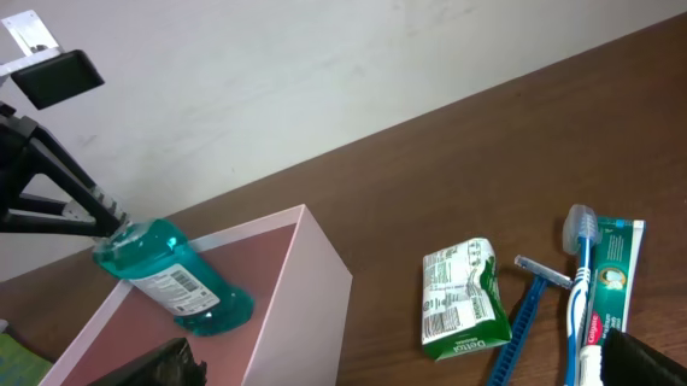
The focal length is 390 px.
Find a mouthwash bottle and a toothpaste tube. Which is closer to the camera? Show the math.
Mouthwash bottle: at (146, 255), depth ≈ 32.0 cm
Toothpaste tube: at (617, 251), depth ≈ 26.5 cm
Comparison: 26.5 < 32.0
Closer to the camera: toothpaste tube
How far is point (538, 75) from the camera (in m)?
0.552
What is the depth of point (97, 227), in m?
0.291
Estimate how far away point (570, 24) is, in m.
0.536
